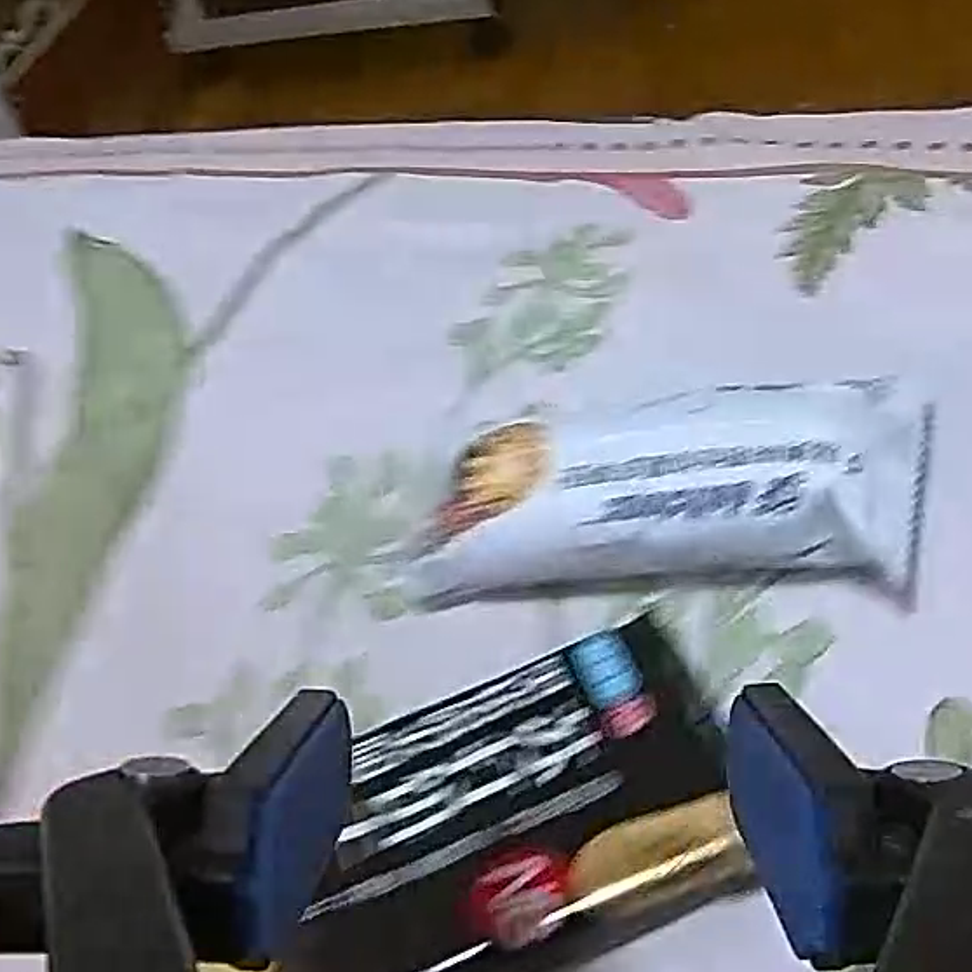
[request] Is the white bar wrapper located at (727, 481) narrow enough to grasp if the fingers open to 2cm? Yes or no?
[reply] no
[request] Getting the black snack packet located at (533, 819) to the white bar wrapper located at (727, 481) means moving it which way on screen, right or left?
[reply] right
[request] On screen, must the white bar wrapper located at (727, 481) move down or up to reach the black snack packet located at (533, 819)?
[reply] down
